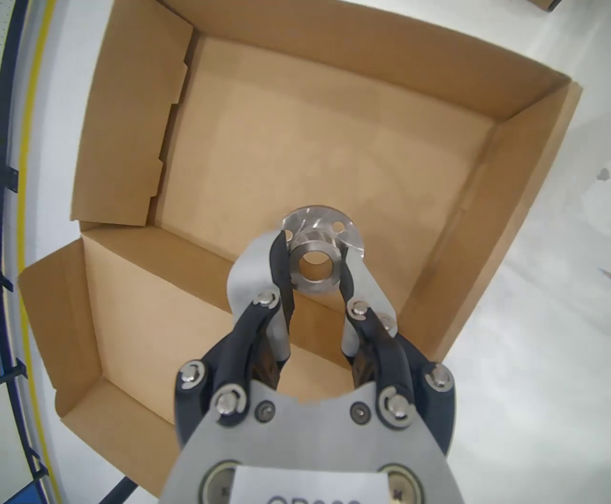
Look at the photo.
Prompt: At what distance from the camera does pixel 451,247 appear?
a. 0.040 m
b. 0.019 m
c. 0.178 m
d. 0.084 m
Response: c

Prompt: Tell me which of pixel 198,424 and pixel 458,398 is more distant from the lens.
a. pixel 458,398
b. pixel 198,424
Response: a

Prompt: What is the direct line distance between pixel 451,247 and pixel 198,424?
a. 0.519 m
b. 0.195 m
c. 0.318 m
Response: b

Prompt: Pixel 360,397 — depth?
a. 0.038 m
b. 0.063 m
Response: b

